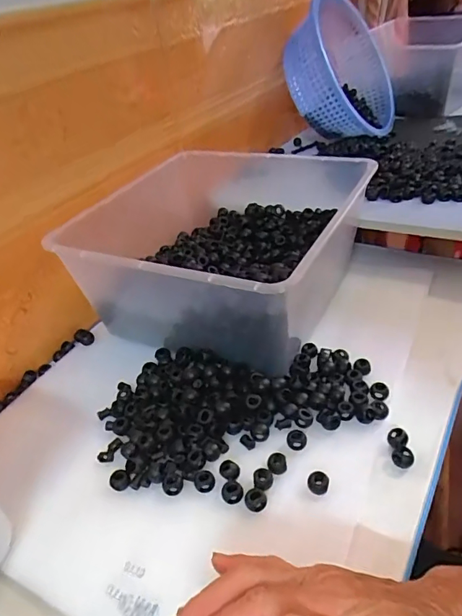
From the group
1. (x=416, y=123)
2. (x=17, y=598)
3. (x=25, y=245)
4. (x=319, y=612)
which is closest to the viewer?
(x=319, y=612)

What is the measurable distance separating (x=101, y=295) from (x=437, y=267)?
44.1 centimetres

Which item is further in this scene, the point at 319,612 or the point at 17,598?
the point at 17,598

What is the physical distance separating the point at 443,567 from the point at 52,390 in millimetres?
411

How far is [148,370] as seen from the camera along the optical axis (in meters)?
0.495

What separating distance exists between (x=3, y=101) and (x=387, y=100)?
0.807 m

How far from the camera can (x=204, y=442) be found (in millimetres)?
412

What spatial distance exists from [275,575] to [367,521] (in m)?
0.123

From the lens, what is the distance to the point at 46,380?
0.524m

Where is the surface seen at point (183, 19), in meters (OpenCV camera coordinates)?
(-0.068, -0.415, 0.644)

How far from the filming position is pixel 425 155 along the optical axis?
73.6 cm

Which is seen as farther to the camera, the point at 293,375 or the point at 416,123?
the point at 416,123

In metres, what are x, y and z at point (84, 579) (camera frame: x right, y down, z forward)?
(-0.110, 0.203, 0.335)

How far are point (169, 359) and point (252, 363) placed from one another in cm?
9.7

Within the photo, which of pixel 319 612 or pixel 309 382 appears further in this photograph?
pixel 309 382

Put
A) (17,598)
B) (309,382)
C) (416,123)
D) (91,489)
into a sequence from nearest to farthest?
(17,598) < (91,489) < (309,382) < (416,123)

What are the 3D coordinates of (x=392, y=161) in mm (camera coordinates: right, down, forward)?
(268, -242, 739)

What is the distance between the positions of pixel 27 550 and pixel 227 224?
0.453 meters

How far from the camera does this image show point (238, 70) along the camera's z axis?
3.445 feet

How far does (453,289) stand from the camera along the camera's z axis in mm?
565

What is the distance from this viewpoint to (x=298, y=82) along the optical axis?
837 millimetres

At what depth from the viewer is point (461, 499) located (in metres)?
0.968

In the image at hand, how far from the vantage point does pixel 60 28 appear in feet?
1.593
